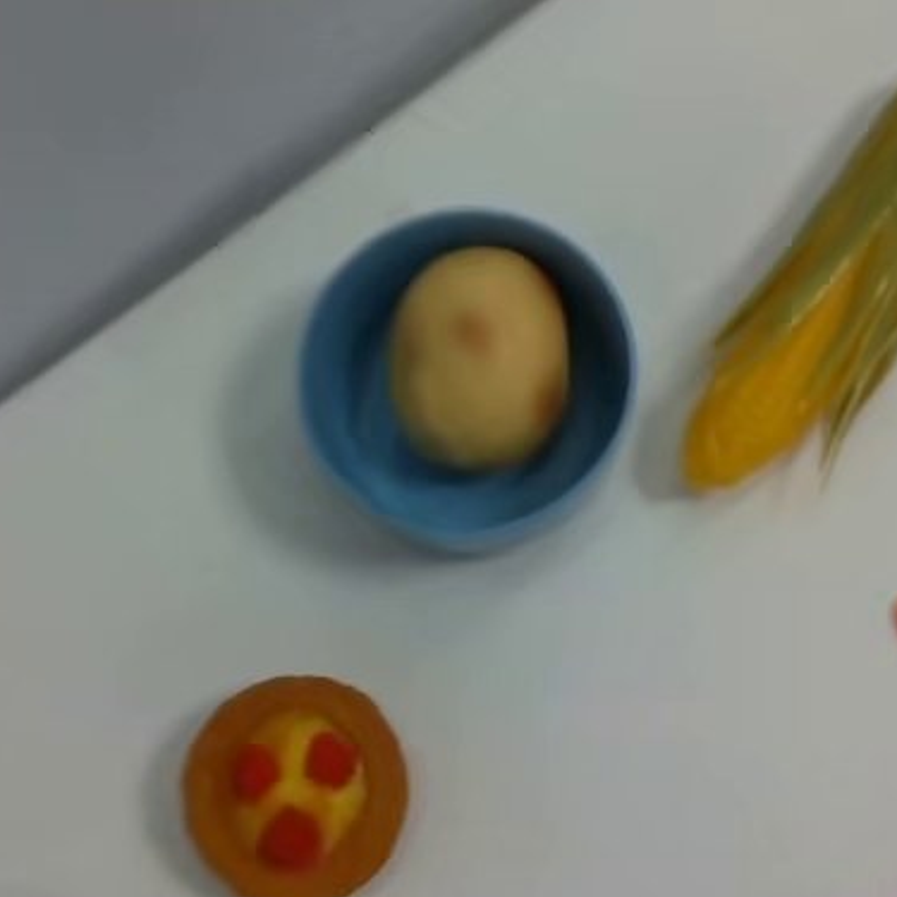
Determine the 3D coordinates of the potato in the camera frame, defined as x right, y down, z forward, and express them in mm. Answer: [23, -11, 454]
